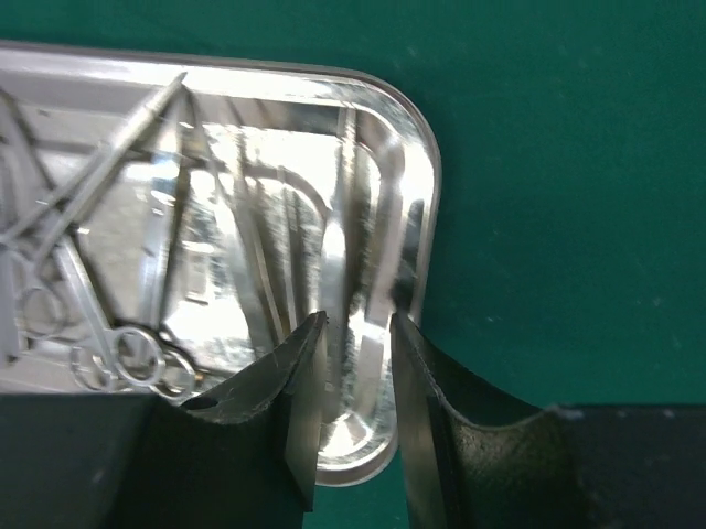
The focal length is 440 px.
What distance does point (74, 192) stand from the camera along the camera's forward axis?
0.182m

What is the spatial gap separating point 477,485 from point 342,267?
0.373ft

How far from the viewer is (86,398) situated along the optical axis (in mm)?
34

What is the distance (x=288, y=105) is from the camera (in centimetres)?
15.4

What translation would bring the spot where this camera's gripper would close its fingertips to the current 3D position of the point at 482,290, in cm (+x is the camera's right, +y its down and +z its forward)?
(4.6, -1.1, 1.2)

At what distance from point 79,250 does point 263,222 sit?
8.9 centimetres

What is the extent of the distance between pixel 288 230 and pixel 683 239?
0.138m

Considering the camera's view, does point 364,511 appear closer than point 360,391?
No

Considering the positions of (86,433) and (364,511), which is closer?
(86,433)

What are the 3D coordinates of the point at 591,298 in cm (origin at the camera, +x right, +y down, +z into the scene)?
(8.2, 1.0, 15.4)

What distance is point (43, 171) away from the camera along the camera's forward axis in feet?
0.601

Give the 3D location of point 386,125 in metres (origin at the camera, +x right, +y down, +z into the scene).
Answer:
(0.008, -0.050, 0.148)

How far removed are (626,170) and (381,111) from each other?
0.083 meters

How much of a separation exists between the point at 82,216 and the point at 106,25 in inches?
3.01

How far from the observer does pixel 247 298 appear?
17.6 cm

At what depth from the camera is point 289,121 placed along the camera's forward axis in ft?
0.511

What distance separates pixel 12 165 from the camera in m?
0.184

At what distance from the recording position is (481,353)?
0.549ft

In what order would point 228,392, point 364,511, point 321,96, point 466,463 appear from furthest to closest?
point 364,511 → point 321,96 → point 228,392 → point 466,463

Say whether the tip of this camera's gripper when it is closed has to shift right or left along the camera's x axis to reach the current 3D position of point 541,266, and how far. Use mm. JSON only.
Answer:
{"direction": "right", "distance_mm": 66}

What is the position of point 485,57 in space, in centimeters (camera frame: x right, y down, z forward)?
(4.1, -7.0, 14.1)

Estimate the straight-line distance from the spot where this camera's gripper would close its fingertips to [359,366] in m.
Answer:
0.032

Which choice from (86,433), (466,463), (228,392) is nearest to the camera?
(86,433)

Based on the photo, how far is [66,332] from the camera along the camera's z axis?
20.1cm

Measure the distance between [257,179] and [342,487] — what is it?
140 mm

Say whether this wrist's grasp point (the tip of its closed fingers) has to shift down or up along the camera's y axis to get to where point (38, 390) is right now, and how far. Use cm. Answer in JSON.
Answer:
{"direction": "down", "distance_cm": 4.2}

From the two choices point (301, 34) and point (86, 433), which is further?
point (301, 34)
